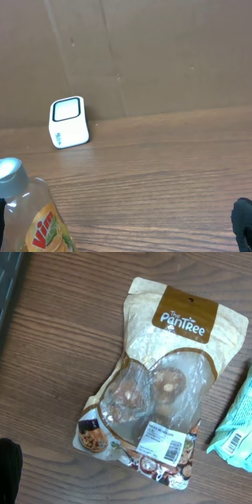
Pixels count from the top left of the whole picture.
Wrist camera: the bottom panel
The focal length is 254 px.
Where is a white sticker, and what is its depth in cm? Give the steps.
Pixel: (167, 442)
Edges: (142, 436), (182, 451)
Apparent size = √((182 − 142)² + (451 − 436)²) = 43 px
Physical size ≈ 4.8 cm
Depth = focal length × physical size ÷ apparent size = 254 × 4.8 ÷ 43 = 28.4 cm
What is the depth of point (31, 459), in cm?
31.5
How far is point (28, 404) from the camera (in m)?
0.319
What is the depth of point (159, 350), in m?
0.291
